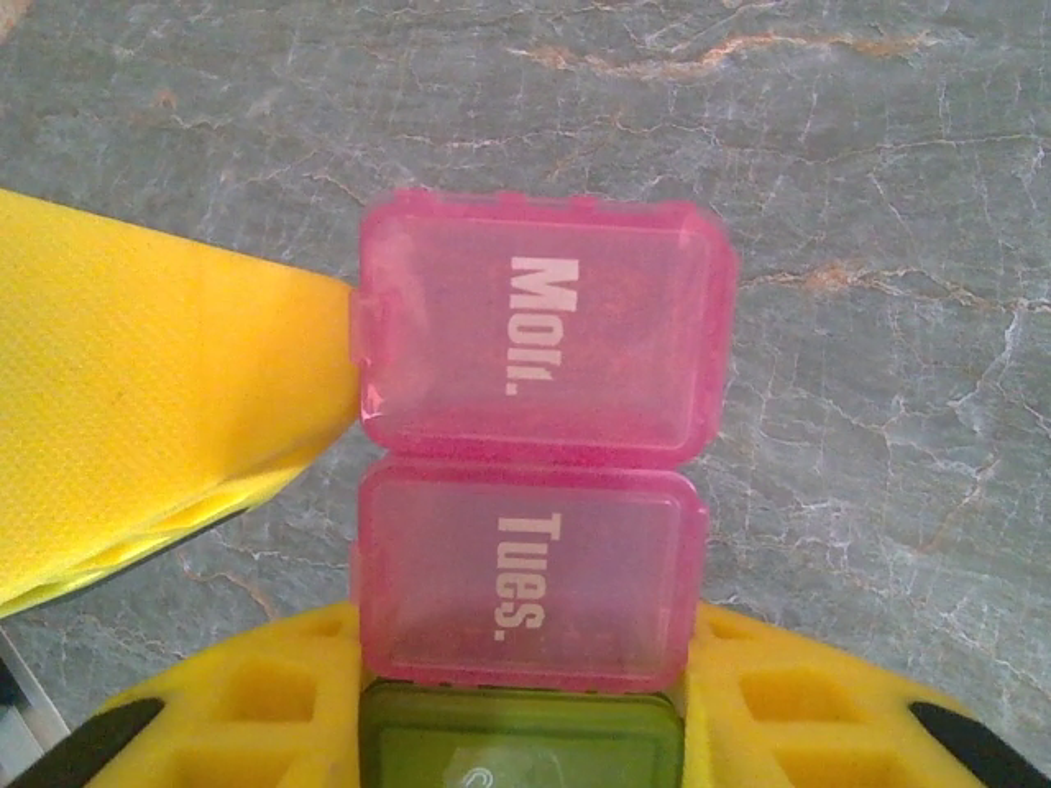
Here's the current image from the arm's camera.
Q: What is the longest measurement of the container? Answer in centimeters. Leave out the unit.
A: 4.0
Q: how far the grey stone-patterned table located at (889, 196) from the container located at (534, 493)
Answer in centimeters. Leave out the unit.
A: 23.3
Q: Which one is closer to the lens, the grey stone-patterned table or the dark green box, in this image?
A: dark green box
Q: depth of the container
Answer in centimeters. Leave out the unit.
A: 7.1
